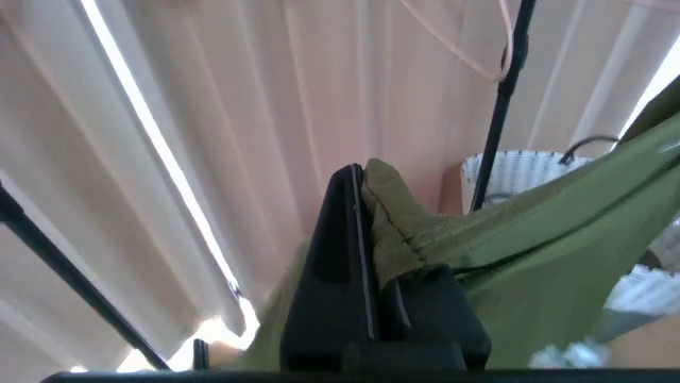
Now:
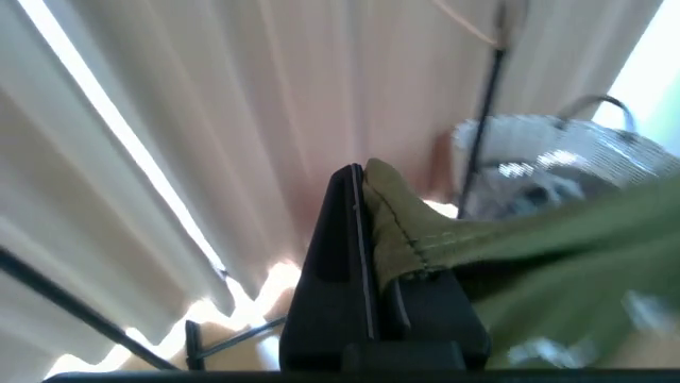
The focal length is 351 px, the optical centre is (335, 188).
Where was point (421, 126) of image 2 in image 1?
[432, 157]
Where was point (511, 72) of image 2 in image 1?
[518, 111]
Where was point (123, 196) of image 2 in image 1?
[153, 209]
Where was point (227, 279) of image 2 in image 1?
[240, 299]
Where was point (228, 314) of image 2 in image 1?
[239, 333]
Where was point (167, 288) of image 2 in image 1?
[181, 304]
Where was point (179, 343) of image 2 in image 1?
[187, 361]
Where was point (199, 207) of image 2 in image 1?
[221, 224]
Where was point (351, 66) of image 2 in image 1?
[369, 99]
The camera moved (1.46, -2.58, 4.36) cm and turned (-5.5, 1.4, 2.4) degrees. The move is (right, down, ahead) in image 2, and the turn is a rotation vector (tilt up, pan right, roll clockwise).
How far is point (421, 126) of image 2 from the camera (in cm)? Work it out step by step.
Same point in image 1: (432, 157)
Lens distortion: small
With the camera's turn undone = (432, 157) rotated by (5.5, -1.4, -2.4) degrees = (422, 119)
Disparity in y = 119 − 126 = -7 px, too small to triangulate
Estimated depth ≈ 85.4 cm
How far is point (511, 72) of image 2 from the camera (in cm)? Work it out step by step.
Same point in image 1: (518, 111)
Lens distortion: small
With the camera's turn undone = (518, 111) rotated by (5.5, -1.4, -2.4) degrees = (508, 68)
Disparity in y = 68 − 72 = -4 px, too small to triangulate
Estimated depth ≈ 87.7 cm
